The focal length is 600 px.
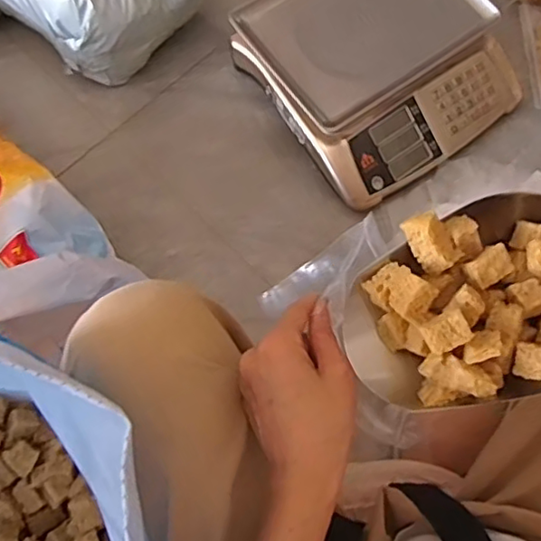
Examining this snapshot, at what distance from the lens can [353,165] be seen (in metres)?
0.85

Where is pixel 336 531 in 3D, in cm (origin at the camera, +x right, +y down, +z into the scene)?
(6.3, 24.5, 56.2)

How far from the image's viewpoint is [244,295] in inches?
34.19

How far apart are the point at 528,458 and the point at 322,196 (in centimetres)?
52.2

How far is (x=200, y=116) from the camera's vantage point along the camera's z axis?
0.95m

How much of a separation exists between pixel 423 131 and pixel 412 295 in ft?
1.94

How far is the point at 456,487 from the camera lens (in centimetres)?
49.4

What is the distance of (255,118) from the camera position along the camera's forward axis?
94.1 centimetres

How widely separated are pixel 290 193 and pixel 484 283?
0.57 metres

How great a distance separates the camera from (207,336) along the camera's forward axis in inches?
15.71

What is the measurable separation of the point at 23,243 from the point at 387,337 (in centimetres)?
48.4

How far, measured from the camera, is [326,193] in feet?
2.94

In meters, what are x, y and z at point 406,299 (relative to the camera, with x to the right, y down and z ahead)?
(0.079, 0.017, 0.347)

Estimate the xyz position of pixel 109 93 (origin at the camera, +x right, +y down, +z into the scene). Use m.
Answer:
(-0.254, -0.280, 0.976)

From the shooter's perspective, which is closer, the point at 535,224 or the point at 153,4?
the point at 535,224

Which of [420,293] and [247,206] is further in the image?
[247,206]

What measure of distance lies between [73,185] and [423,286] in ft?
2.33

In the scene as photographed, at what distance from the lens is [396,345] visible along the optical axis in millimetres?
368

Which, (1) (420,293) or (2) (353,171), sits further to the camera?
(2) (353,171)

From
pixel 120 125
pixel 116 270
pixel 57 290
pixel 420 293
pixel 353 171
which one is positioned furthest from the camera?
pixel 120 125

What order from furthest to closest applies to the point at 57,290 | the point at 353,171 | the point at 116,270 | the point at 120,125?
the point at 120,125, the point at 353,171, the point at 116,270, the point at 57,290

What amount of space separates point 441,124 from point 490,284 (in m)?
0.58

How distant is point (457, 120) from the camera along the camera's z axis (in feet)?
2.88
